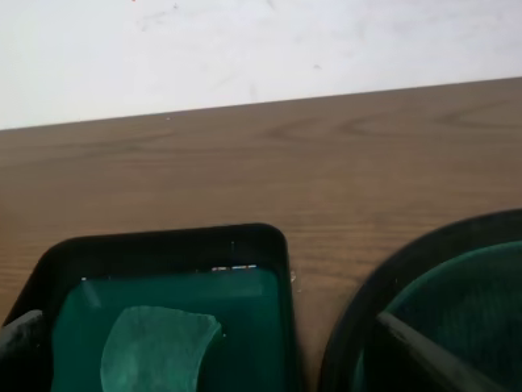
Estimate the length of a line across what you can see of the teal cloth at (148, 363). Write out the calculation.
Physical size: about 6.0 cm
Endpoints: (101, 363), (200, 363)
Size in pixels = 200 - 101 = 99 px
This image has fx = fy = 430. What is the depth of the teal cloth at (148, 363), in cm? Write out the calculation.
Depth = focal length * physical size / size in pixels = 430 * 6.0 / 99 = 26.1 cm
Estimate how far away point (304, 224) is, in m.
0.38
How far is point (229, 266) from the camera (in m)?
0.34
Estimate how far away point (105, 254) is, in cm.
34.8
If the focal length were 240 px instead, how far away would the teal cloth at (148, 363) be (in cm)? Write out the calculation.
Depth = focal length * physical size / size in pixels = 240 * 6.0 / 99 = 14.5 cm
